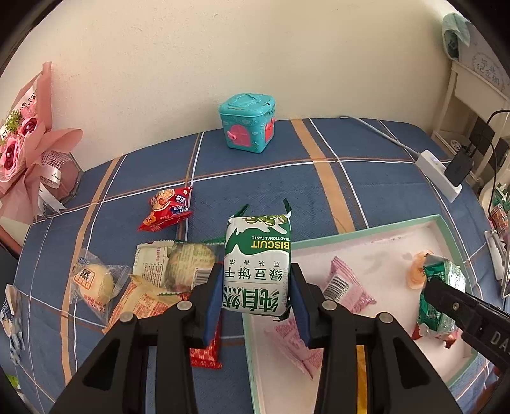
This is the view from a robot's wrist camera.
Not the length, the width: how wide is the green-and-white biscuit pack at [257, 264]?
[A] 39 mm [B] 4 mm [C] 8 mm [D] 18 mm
[A] 39 mm
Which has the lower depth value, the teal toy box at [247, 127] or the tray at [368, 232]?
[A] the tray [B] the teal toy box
[A] the tray
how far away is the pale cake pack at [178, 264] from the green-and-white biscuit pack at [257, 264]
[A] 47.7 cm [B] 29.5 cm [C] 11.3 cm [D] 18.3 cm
[C] 11.3 cm
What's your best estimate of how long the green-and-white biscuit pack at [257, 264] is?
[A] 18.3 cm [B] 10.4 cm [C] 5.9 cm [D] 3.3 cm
[C] 5.9 cm
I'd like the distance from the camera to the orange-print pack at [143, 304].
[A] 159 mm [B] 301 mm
[A] 159 mm
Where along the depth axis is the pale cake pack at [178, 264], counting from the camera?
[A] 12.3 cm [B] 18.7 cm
[B] 18.7 cm
